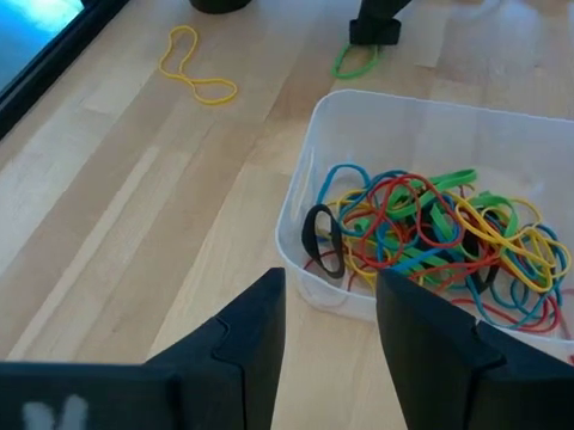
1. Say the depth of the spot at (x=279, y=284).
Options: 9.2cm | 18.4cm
9.2cm
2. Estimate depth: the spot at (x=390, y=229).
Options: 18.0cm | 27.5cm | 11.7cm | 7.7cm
27.5cm
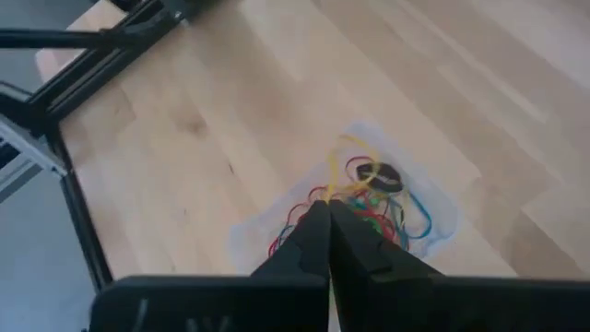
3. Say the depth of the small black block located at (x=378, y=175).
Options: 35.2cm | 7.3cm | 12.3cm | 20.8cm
35.2cm
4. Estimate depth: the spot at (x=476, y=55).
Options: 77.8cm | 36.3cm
36.3cm
